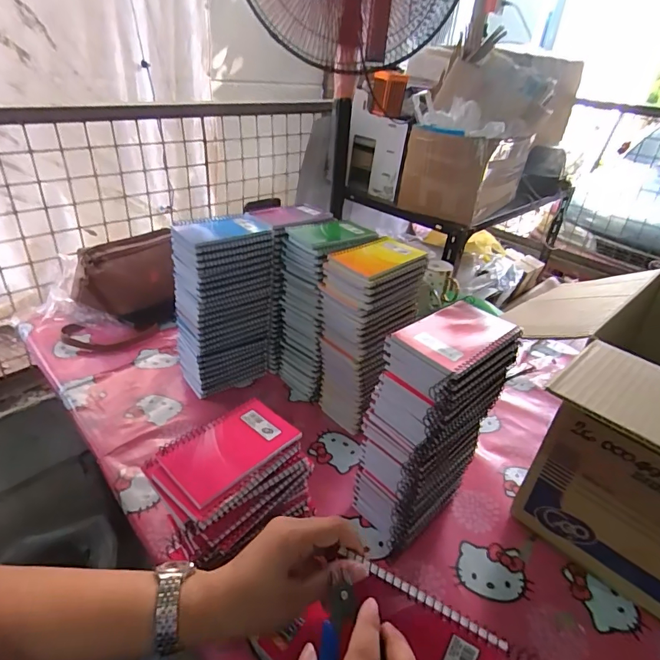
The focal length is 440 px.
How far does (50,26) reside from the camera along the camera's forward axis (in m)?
1.48

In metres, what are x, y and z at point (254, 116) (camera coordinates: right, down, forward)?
(-0.202, -0.569, 1.167)

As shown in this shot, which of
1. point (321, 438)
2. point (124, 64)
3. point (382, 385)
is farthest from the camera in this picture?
point (124, 64)

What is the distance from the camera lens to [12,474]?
1029mm

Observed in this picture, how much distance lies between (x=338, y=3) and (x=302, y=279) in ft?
1.72

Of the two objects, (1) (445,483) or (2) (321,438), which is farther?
(2) (321,438)

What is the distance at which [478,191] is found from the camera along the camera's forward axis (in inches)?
42.40

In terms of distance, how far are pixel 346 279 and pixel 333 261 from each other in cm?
3.6

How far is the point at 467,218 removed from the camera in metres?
1.13

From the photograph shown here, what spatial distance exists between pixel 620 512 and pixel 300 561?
37.8 centimetres

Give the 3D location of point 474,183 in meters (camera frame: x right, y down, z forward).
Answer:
(0.351, -0.357, 1.068)

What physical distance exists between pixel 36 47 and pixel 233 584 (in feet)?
6.11

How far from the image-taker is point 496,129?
3.406 feet

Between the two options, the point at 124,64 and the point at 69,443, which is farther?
the point at 124,64

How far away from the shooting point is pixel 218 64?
2.46m

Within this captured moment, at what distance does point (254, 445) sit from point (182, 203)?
2.796 feet

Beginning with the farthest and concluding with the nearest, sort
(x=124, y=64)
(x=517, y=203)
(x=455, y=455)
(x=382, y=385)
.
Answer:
(x=124, y=64)
(x=517, y=203)
(x=455, y=455)
(x=382, y=385)

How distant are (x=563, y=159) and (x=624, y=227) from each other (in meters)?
0.43

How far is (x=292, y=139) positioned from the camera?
1.29m

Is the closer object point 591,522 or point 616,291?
point 591,522

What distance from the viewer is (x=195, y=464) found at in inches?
17.48

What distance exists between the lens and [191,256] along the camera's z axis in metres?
0.63

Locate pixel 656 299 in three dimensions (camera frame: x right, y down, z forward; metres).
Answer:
(0.474, -0.045, 0.636)
